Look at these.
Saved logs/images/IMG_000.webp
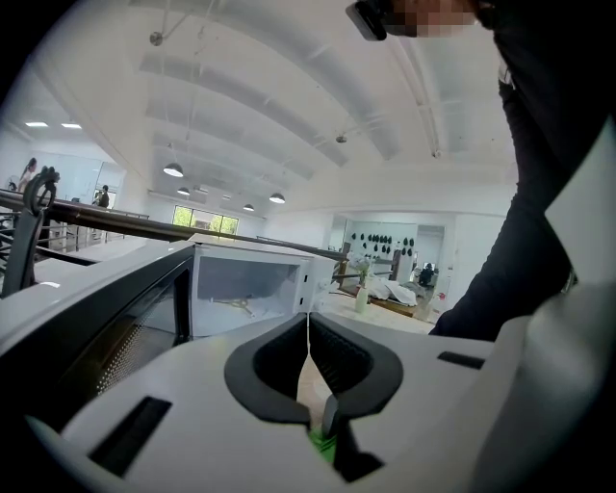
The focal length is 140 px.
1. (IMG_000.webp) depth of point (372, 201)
Approx. 3.5 m.
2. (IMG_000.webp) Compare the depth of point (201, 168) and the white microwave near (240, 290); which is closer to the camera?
The white microwave near (240, 290).
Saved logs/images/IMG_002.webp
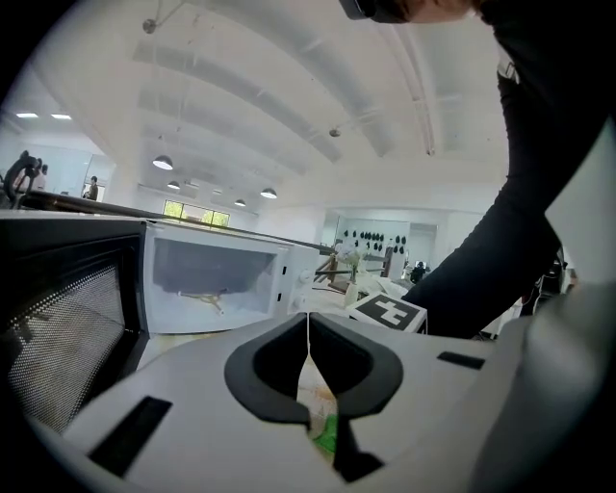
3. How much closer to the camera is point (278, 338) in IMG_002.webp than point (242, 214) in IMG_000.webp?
5.8 m.
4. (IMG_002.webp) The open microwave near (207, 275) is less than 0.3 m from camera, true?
No.
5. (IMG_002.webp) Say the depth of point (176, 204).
Approx. 4.7 m.
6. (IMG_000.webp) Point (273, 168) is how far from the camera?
Approx. 4.6 m.
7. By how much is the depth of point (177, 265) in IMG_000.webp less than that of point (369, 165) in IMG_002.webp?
3.3 m.
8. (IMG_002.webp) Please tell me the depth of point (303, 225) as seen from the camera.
Approx. 5.1 m.
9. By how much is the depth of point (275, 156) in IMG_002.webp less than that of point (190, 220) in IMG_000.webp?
1.1 m.
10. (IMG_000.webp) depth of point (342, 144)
Approx. 3.2 m.
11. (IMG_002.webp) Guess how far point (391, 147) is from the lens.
Approx. 2.8 m.
